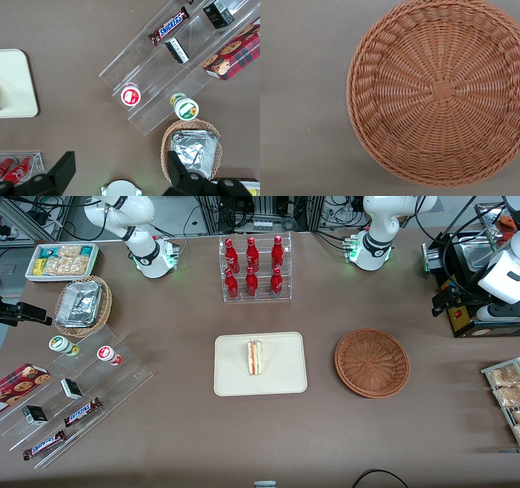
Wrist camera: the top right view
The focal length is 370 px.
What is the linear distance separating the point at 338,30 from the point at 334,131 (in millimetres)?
165

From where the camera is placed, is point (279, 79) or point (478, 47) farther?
point (279, 79)

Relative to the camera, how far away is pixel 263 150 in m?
0.648

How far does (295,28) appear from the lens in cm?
61.0

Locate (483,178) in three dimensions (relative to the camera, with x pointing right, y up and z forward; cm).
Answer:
(14.4, -12.4, 57.0)

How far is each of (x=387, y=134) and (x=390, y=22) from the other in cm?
18.0

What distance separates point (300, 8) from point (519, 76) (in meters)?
0.360

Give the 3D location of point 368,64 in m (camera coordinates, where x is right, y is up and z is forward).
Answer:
(-0.032, 0.052, 0.576)

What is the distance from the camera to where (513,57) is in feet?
1.828

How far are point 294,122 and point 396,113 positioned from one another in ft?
0.564

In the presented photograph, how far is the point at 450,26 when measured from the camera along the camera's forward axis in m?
0.575

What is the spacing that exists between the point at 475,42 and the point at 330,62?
0.234 metres

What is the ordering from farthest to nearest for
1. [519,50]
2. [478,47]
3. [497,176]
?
[497,176]
[478,47]
[519,50]

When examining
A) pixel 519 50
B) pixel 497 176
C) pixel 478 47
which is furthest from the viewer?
pixel 497 176

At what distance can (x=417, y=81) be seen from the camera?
59.7 cm

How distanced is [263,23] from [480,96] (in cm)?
36.6

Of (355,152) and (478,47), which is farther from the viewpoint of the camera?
(355,152)

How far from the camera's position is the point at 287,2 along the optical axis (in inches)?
23.79

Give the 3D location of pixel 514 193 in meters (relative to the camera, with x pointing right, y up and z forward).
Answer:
(0.214, -0.163, 0.626)

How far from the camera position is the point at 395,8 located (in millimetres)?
536

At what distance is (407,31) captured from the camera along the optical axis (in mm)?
578

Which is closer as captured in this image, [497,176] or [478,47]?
[478,47]

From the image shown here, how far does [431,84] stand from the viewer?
1.956 feet
